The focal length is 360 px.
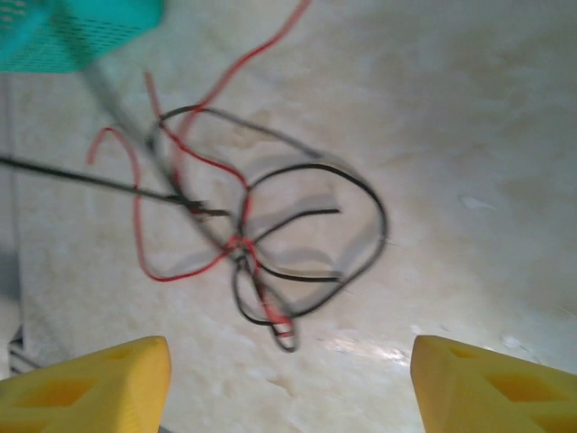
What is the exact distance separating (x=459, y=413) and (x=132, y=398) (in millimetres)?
67

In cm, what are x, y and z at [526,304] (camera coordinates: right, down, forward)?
(11.6, 4.1, 17.2)

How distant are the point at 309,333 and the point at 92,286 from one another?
314 millimetres

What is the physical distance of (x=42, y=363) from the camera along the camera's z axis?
0.534 meters

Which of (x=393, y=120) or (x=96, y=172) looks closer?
(x=393, y=120)

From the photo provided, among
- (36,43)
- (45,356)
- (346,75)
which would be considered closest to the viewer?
(346,75)

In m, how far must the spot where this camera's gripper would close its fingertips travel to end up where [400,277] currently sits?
0.132

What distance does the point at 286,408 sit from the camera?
0.263 m

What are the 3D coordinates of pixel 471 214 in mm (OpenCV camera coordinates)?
(96, -3, 184)

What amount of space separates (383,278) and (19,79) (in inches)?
24.50

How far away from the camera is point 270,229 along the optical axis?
0.263 metres

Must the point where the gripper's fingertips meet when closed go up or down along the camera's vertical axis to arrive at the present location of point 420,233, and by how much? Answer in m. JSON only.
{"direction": "up", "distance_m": 0.028}

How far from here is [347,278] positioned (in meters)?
0.228

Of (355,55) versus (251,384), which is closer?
(355,55)

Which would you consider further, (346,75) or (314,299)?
(314,299)

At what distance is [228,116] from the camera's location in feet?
0.928

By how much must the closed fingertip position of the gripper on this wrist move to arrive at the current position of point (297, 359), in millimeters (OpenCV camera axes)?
(5, 65, 161)

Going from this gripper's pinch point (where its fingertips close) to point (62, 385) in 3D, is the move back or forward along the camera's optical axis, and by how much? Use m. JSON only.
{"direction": "back", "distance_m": 0.023}

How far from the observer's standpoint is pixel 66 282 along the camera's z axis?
473 mm

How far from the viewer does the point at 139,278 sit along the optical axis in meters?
0.369

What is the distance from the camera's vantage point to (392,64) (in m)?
0.205

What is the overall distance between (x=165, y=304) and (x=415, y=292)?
0.793 ft

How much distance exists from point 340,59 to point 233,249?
0.161 meters

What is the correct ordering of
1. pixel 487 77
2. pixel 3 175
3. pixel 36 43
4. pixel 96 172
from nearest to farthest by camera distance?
pixel 487 77 < pixel 36 43 < pixel 96 172 < pixel 3 175

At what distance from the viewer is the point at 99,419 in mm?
60

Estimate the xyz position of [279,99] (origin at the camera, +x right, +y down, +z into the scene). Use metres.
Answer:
(-0.007, -0.086, 0.253)
